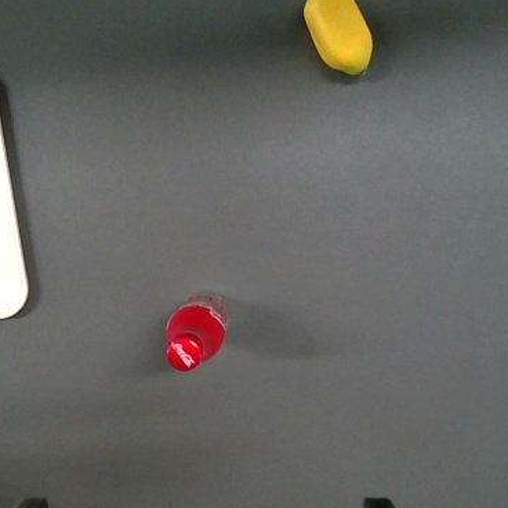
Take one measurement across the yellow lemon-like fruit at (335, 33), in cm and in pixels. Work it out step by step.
True span ≈ 5.3 cm
Edges: (314, 43), (366, 20)
Apparent span = √((366 − 314)² + (43 − 20)²) = 57 px
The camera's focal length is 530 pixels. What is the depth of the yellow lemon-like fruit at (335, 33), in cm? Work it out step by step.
Depth = focal length × true span ÷ apparent span = 530 × 5.3 ÷ 57 = 49.3 cm
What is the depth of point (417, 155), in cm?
56.4
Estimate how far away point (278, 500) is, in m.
0.633
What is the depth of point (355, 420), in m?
0.615
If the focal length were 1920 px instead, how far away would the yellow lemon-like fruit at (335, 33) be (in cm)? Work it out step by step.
Depth = focal length × true span ÷ apparent span = 1920 × 5.3 ÷ 57 = 178.5 cm
